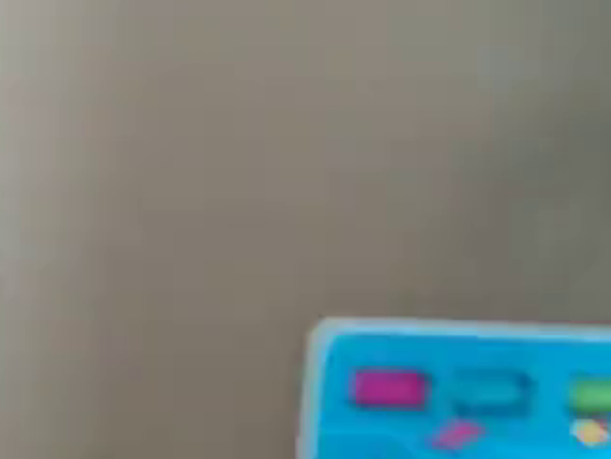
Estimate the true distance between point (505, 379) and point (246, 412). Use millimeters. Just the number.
85
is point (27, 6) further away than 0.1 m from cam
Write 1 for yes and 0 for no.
1
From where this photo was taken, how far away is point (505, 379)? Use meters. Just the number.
0.246
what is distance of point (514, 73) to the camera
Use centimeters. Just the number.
22.9
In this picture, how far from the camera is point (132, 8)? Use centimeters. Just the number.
21.1
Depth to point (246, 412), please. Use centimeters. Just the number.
23.9
